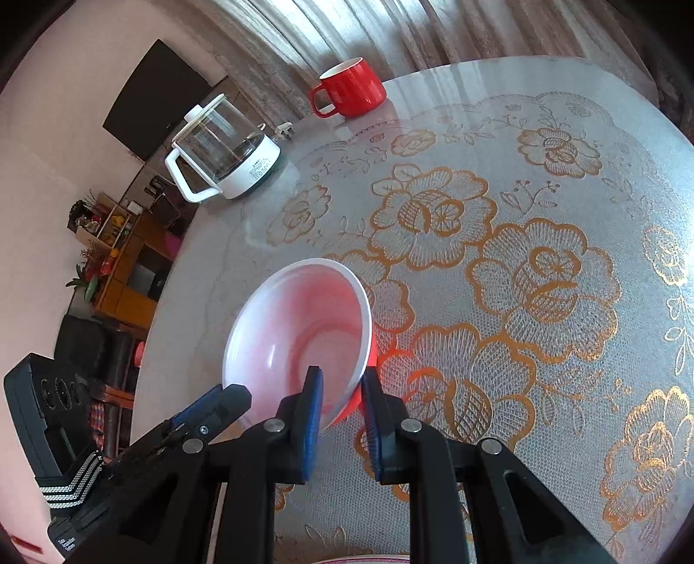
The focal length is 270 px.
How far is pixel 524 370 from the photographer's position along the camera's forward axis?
0.12m

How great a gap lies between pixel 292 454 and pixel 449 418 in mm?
102

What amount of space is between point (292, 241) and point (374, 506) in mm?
252

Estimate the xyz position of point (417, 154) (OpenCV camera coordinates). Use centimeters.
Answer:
(8.1, -15.6, 24.1)

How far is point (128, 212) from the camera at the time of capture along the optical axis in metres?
2.07

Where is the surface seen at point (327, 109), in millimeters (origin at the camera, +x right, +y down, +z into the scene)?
(-25, -387, 430)

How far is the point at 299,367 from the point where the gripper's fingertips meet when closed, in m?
0.06

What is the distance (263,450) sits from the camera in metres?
0.07

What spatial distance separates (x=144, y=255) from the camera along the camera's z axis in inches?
88.43

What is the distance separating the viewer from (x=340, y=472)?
149 millimetres

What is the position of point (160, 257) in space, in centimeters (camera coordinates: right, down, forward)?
(-188.3, -46.9, 230.2)

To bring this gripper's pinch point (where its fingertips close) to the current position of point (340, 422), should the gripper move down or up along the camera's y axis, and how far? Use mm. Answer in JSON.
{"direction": "down", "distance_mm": 43}

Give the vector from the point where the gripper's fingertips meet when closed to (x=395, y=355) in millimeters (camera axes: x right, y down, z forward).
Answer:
(35, -2, 39)

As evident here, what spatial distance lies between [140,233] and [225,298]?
8.635 ft

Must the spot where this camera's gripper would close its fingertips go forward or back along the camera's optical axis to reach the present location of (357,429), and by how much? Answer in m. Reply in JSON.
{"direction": "forward", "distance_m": 0.029}

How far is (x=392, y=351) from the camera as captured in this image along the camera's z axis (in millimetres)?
170

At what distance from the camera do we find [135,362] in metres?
1.80

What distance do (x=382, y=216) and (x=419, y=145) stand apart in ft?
0.36

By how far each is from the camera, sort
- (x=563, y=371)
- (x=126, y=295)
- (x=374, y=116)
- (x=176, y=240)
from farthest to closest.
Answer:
1. (x=176, y=240)
2. (x=126, y=295)
3. (x=374, y=116)
4. (x=563, y=371)

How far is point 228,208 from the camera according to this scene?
0.42m

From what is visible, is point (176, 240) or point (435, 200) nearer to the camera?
point (435, 200)

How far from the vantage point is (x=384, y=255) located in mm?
207

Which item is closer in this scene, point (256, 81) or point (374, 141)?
point (374, 141)

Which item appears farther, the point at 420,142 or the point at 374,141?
the point at 374,141

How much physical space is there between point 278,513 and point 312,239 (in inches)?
9.78

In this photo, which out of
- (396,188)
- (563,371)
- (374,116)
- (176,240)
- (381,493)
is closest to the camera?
(563,371)

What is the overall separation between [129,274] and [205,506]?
276.9cm
